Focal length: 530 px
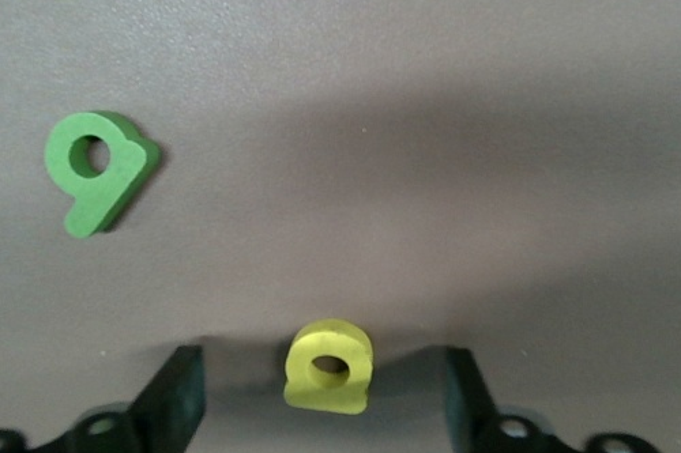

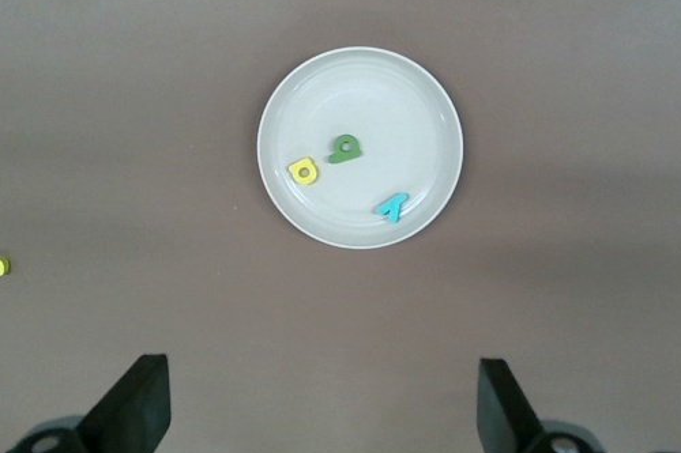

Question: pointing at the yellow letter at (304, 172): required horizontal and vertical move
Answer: 0.045 meters to the left and 0.024 meters up.

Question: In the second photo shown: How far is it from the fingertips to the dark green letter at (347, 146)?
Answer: Around 0.374 meters.

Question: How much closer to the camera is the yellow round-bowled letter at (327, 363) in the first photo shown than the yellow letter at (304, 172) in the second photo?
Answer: 0.376 meters.

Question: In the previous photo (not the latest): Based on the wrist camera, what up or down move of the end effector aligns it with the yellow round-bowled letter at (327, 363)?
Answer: 0.006 meters up.

